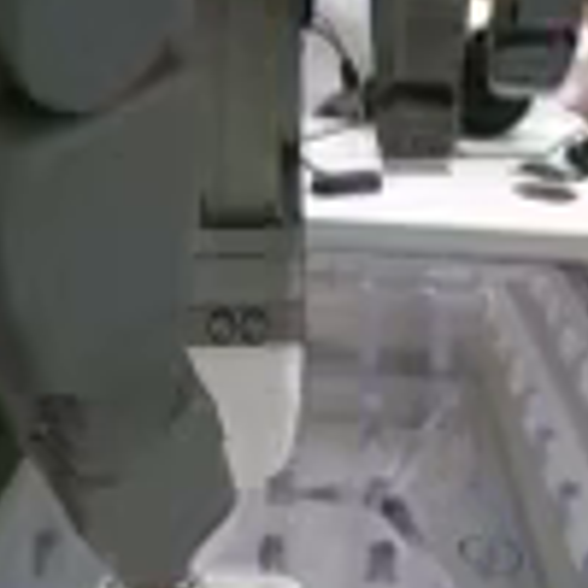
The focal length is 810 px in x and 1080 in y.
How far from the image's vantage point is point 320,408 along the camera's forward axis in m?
0.237

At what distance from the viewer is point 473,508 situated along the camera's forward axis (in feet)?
0.640

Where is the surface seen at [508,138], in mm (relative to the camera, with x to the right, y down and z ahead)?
(248, -136, 914)

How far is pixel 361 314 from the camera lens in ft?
0.973

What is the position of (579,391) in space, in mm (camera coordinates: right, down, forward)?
(90, 23, 248)

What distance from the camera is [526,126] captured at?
37.66 inches

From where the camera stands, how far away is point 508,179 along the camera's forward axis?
75.9 centimetres

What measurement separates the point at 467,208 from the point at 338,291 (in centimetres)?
38.0

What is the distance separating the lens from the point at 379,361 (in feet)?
0.864

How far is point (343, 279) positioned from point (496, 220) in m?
0.357

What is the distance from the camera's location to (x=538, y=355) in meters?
0.269

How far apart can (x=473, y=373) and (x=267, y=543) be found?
103 millimetres

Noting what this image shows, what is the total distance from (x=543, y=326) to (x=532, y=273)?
0.173 feet

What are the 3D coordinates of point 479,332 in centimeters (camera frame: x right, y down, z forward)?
(6.7, 1.0, 28.8)

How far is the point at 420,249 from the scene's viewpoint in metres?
0.635

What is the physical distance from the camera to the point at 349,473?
0.207 metres
